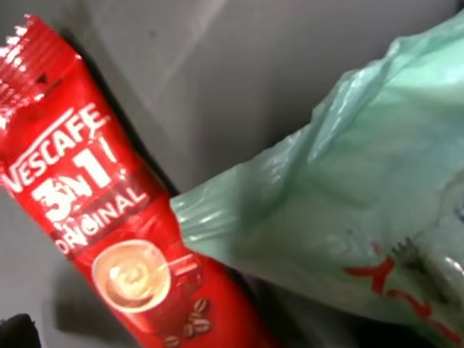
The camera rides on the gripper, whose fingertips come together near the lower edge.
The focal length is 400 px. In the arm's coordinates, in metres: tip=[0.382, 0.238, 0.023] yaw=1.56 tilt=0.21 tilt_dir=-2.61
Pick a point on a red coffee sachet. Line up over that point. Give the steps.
Red coffee sachet: pixel (116, 255)
Where the gripper would land: (199, 335)
Gap right in the image ~ -0.018 m
Gap up in the image ~ 0.022 m
Image right, in the arm's axes = (cos(yaw), sin(yaw)) = (cos(1.56), sin(1.56)) = (0.011, 1.000)
Image up, in the arm's axes = (-sin(yaw), cos(yaw)) = (-1.000, 0.011)
Move = gap right * image right + gap up * image up = -0.018 * (0.011, 1.000) + 0.022 * (-1.000, 0.011) = (-0.022, -0.018) m
Target = tip + move = (0.382, 0.238) + (-0.022, -0.018) = (0.360, 0.220) m
Distance to move = sqrt((-0.022)**2 + (-0.018)**2) = 0.028 m
Already lined up (within 0.02 m)? 0.028 >= 0.02, so no
